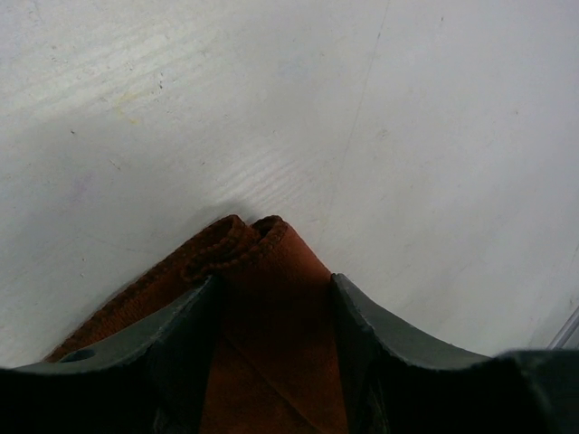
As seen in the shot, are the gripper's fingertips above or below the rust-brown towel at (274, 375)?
Above.
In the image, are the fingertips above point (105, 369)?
Yes.
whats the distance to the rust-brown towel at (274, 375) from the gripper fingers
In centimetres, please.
4.7 centimeters.
